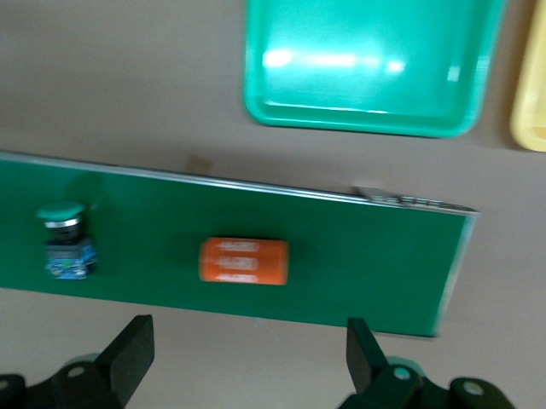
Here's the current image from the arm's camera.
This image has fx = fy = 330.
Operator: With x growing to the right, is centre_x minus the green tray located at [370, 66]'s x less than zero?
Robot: yes
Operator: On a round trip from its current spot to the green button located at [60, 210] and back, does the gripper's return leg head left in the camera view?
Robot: no
